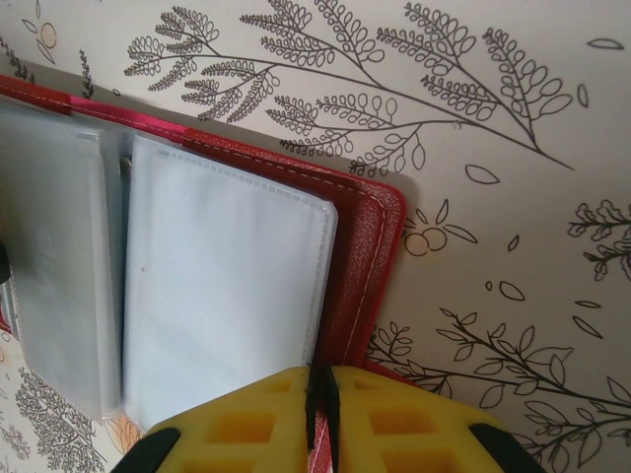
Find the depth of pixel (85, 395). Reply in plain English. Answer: From the lens, pixel (85, 395) is about 129 mm away.
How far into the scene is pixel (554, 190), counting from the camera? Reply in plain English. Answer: From where the picture was taken, pixel (554, 190) is about 69 mm away.
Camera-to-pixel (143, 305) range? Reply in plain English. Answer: From the viewpoint of this photo, pixel (143, 305) is 111 mm away.
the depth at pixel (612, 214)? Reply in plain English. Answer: From the lens, pixel (612, 214) is about 66 mm away.
